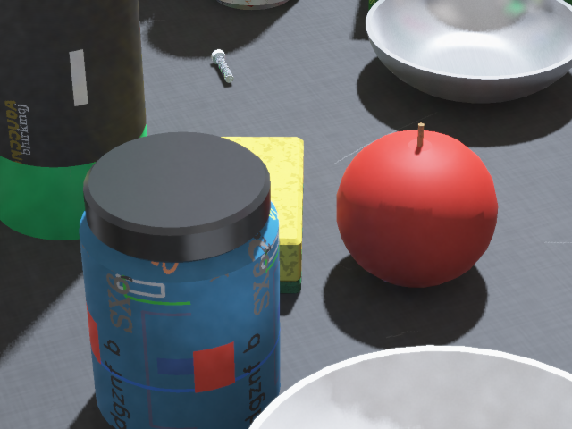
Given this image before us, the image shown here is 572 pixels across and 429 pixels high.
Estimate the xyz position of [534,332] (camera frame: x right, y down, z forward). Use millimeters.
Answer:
(106, 50, 617)

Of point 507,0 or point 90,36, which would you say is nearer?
point 90,36

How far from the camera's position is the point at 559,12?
31.79 inches

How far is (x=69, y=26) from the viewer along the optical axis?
61.4cm

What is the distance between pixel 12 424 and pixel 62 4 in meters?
0.175

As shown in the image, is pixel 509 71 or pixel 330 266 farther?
pixel 509 71

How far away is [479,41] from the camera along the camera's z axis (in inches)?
32.54

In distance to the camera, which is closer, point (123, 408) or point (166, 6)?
point (123, 408)

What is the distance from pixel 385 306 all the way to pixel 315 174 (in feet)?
0.360

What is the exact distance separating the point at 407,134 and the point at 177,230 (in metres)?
0.163

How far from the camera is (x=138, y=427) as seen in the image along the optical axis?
1.800 feet

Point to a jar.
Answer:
(181, 283)

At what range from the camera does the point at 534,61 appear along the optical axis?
0.805 metres

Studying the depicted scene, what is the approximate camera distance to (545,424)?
0.531 m

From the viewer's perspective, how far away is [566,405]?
52.7 cm

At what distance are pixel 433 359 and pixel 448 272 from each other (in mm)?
85

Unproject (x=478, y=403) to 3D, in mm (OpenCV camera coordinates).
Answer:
(71, 70, 540)

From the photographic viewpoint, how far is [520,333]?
24.27 inches
